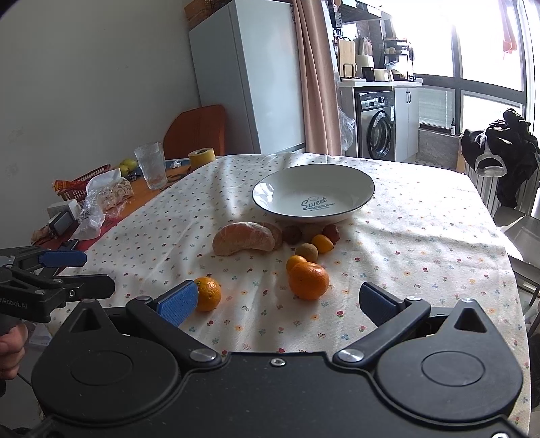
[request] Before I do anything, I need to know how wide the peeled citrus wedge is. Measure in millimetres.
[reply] 39 mm.
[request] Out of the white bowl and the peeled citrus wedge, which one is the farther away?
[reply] The white bowl.
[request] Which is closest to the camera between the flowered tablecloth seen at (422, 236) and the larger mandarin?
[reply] The larger mandarin.
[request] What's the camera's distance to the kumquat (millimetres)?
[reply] 285 mm.
